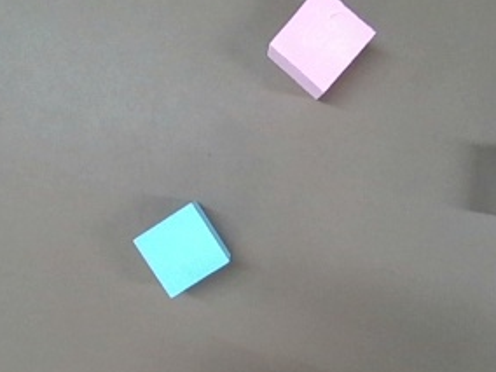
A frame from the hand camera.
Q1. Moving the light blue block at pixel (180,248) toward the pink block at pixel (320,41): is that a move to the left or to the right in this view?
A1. right

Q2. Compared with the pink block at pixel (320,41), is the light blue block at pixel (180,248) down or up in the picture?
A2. down

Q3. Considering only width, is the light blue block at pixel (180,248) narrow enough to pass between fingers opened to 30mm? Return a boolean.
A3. False

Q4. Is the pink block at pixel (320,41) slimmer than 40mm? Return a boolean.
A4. False

